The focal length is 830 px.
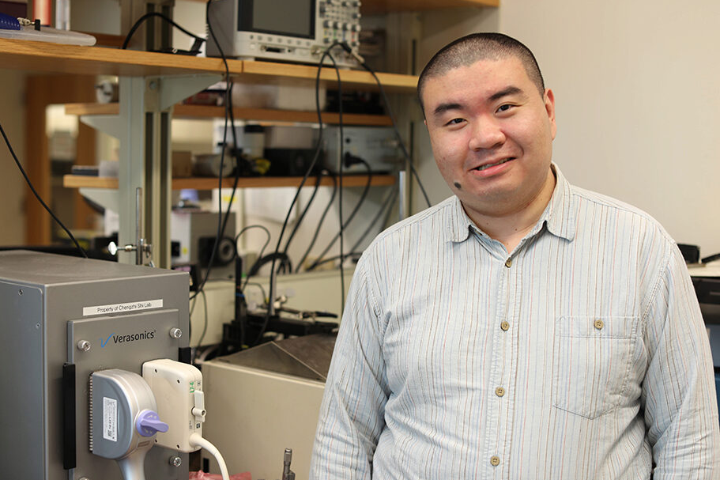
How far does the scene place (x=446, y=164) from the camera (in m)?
1.25

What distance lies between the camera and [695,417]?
119 centimetres

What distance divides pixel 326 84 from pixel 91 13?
3641 mm

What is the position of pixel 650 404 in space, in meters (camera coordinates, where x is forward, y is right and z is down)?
(1.23, 0.43, 0.24)

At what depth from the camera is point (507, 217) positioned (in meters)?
1.29

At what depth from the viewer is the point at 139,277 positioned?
1280mm

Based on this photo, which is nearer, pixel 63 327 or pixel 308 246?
pixel 63 327

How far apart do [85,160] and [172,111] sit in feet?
13.3

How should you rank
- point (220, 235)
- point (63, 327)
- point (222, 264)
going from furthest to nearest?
point (222, 264), point (220, 235), point (63, 327)

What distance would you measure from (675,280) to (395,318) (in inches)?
16.6

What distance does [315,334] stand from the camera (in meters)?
2.18

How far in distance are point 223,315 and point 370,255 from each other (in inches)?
42.6

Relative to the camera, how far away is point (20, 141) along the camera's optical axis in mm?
5892

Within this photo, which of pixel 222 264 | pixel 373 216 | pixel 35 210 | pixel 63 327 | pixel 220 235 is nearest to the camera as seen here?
pixel 63 327

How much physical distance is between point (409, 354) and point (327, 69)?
3.97ft

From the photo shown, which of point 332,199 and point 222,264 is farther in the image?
point 332,199

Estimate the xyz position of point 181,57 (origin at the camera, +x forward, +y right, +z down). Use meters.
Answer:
(1.85, -0.40, -0.41)

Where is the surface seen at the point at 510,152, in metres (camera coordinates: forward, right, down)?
(1.20, 0.22, -0.13)

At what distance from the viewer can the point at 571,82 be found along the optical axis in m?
2.58

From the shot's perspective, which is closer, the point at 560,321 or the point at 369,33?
the point at 560,321

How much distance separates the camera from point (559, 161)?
2638mm

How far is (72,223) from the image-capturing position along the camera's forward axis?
5984mm

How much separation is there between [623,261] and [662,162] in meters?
1.28
